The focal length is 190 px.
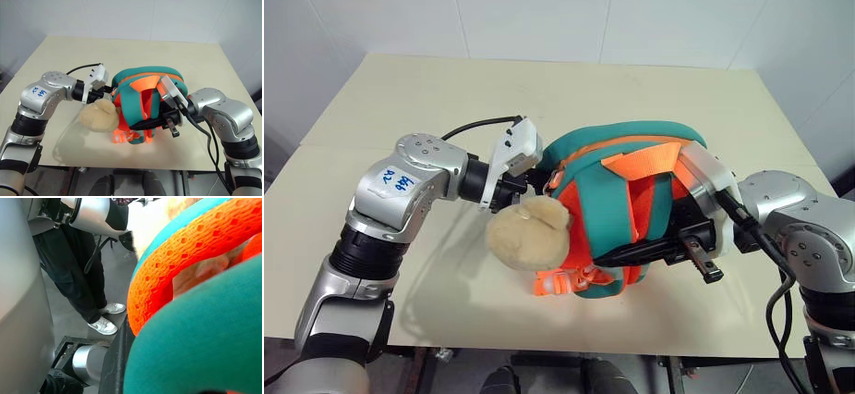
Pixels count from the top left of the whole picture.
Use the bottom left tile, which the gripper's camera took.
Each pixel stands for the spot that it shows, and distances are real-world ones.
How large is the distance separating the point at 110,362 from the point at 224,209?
6.2 centimetres

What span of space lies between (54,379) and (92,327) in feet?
2.491

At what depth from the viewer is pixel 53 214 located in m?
0.284

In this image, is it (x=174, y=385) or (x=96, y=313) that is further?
(x=96, y=313)

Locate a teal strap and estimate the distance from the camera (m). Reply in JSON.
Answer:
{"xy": [213, 340], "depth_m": 0.048}

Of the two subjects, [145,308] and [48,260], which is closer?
[145,308]

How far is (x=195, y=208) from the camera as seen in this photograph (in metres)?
0.056

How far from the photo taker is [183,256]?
2.21 inches

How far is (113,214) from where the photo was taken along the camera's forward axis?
313 millimetres

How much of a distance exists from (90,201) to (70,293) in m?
0.683

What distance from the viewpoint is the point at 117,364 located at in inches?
2.48

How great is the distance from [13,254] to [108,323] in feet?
2.874

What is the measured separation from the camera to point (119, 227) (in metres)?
0.326

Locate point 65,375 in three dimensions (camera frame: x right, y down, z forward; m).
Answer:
(-0.127, 0.154, 0.360)

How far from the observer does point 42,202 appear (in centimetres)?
26.6

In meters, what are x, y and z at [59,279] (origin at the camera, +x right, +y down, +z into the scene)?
(-0.335, -0.079, 0.879)

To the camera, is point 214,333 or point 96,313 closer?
point 214,333

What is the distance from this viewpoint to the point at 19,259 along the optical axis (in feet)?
0.604
